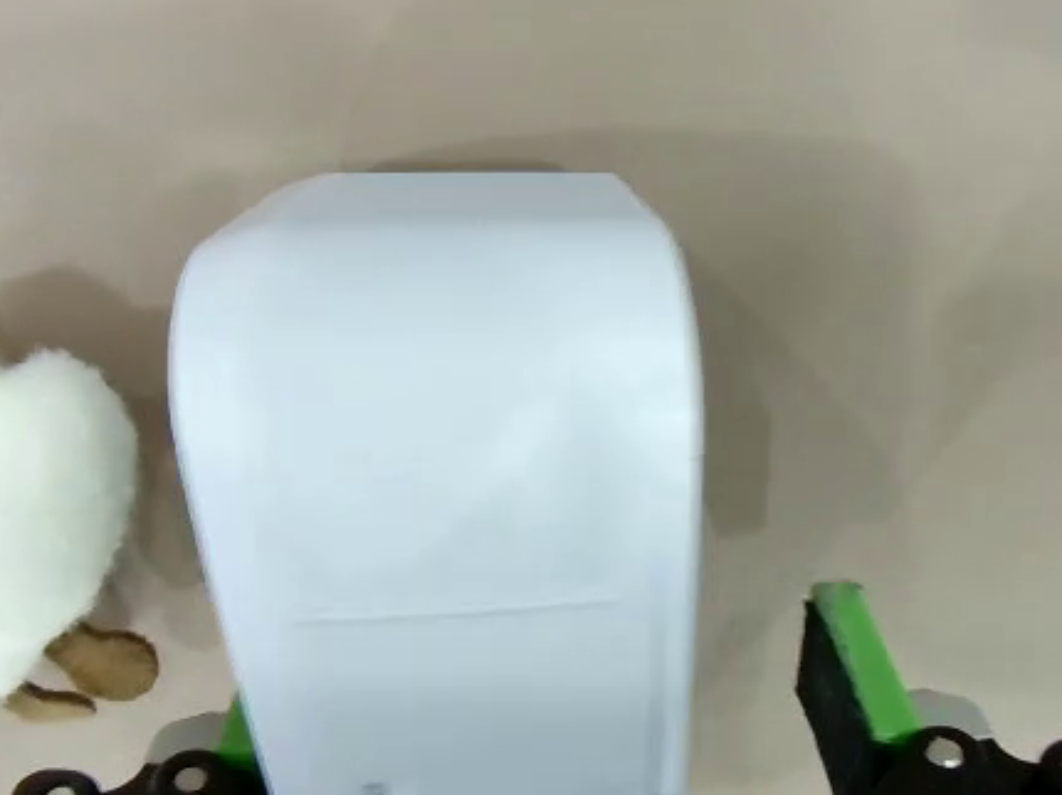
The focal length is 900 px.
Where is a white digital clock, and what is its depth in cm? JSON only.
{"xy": [438, 514], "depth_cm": 7.9}
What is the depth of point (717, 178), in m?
0.14
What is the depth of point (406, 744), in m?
0.09
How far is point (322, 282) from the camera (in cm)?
7.5
